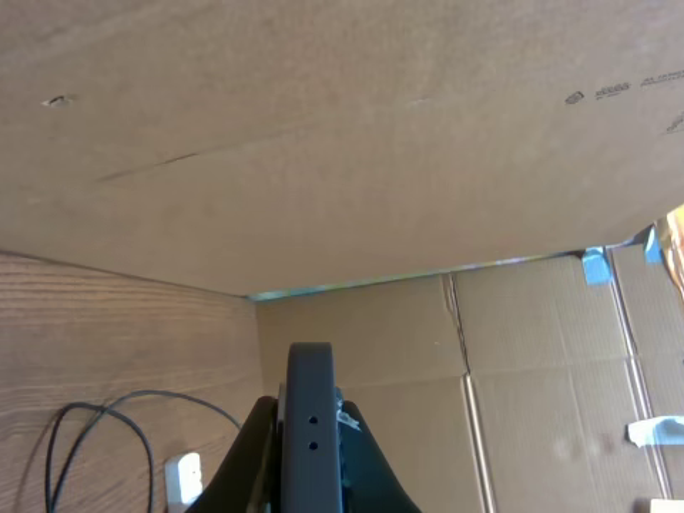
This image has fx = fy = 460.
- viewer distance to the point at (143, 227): 43.9 cm
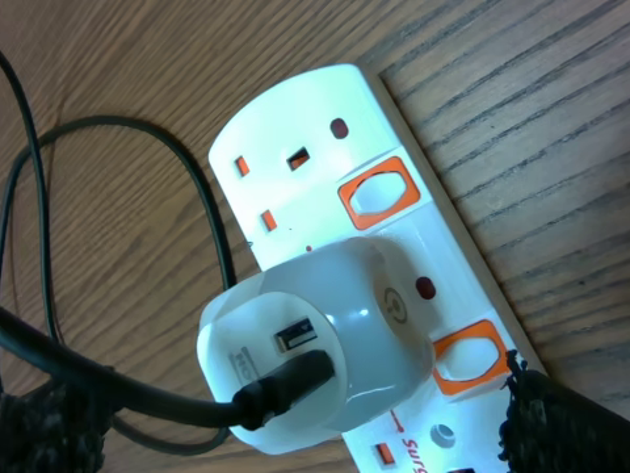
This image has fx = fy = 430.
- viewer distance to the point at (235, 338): 12.0 cm
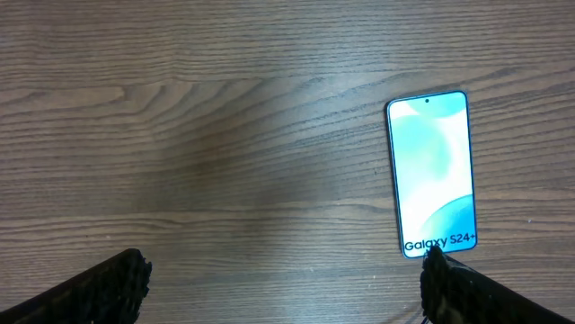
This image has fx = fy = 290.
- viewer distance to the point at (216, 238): 29.4 cm
